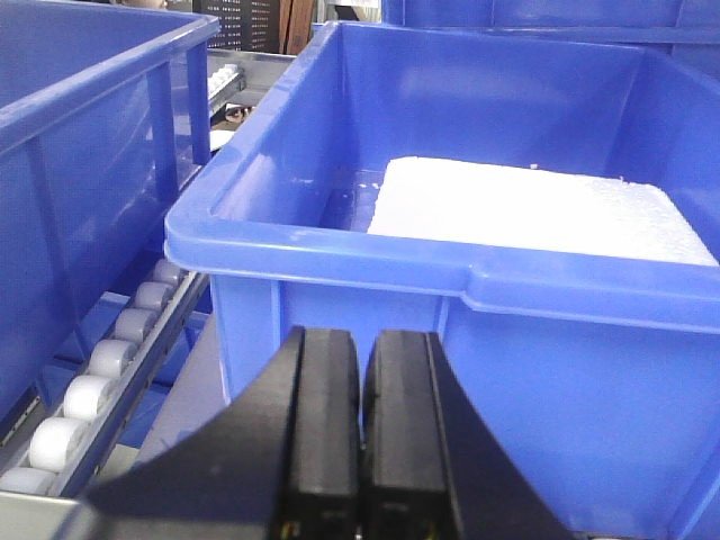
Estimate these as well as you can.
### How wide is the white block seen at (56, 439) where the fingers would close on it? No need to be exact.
It measures about 24 millimetres.

